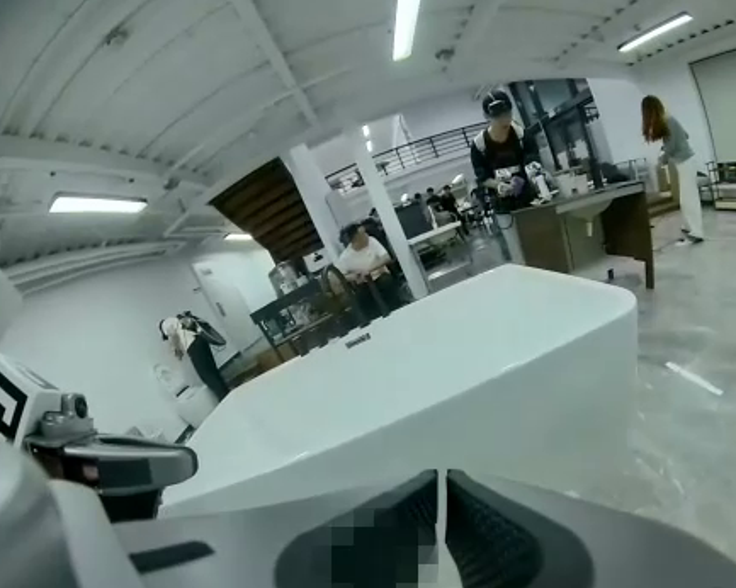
> Camera-to-surface at (560, 388) range?
I'd say 0.37 m.
> Going by depth from the camera, is the surface at (267, 240) the nearer one relative to the surface at (255, 361)?
No.
> Between the surface at (563, 316) and the surface at (213, 257), what's closest to the camera?
The surface at (563, 316) is closer.
> The surface at (293, 255) — depth?
I'd say 5.26 m.
